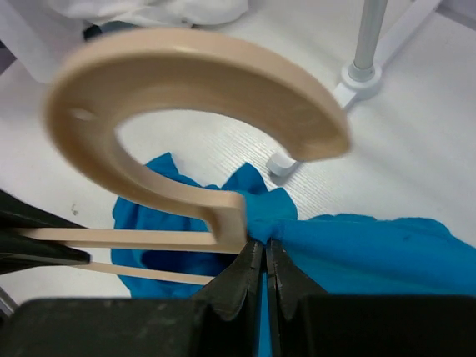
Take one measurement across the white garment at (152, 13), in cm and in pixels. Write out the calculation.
True span ≈ 25.3 cm
Opposite edges: (60, 13), (242, 13)
Span in the image = 242 - 60 = 182 px
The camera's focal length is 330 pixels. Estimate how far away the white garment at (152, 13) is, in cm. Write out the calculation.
Depth = focal length × true span / span in the image = 330 × 25.3 / 182 = 45.9 cm
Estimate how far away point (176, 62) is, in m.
0.060
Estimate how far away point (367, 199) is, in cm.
42.7
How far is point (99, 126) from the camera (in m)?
0.078
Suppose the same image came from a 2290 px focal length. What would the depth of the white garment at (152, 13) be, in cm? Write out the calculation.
Depth = focal length × true span / span in the image = 2290 × 25.3 / 182 = 318.3 cm
